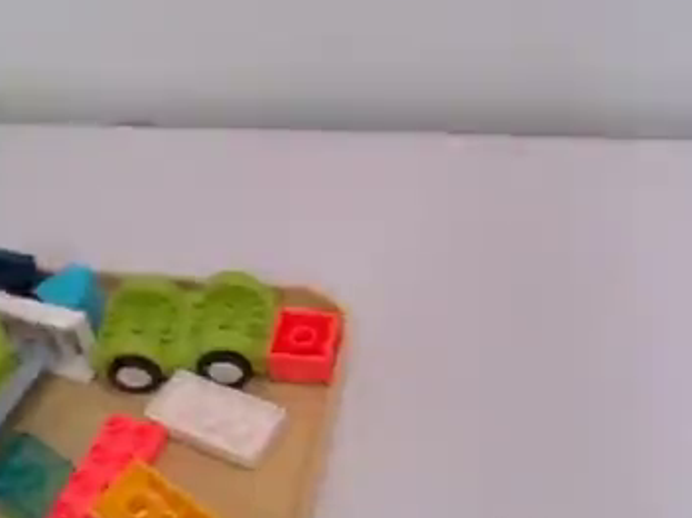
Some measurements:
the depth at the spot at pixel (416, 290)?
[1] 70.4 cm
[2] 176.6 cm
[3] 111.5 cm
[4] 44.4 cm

4

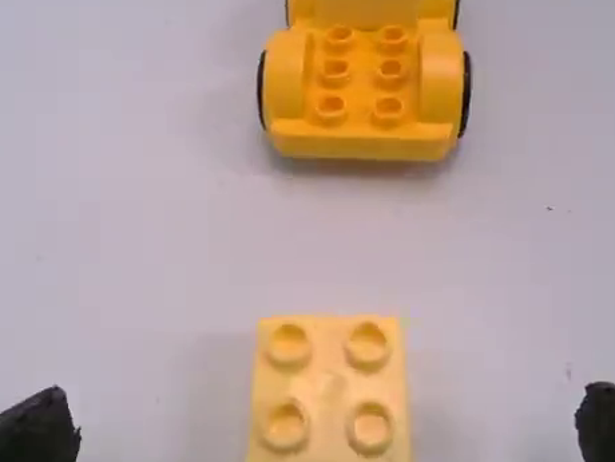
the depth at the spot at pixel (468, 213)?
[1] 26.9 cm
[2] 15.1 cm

2

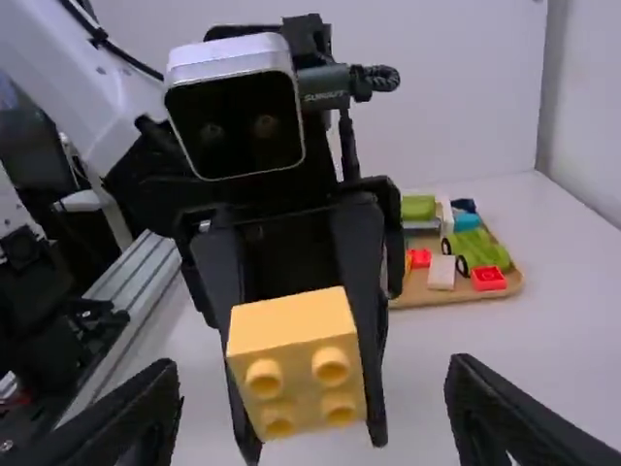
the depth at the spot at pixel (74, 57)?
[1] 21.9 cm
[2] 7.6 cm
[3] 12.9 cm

1

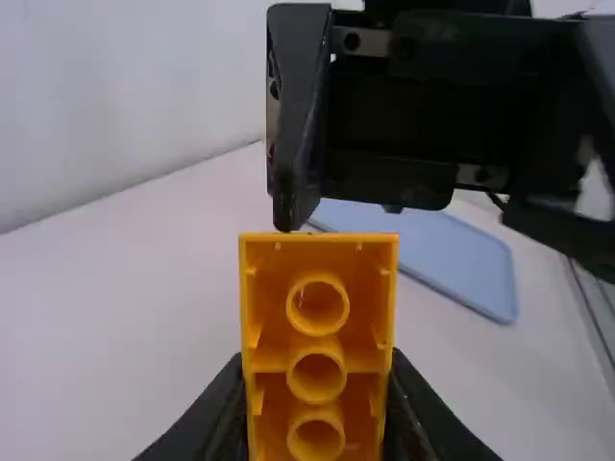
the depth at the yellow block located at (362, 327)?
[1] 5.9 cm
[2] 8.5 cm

2

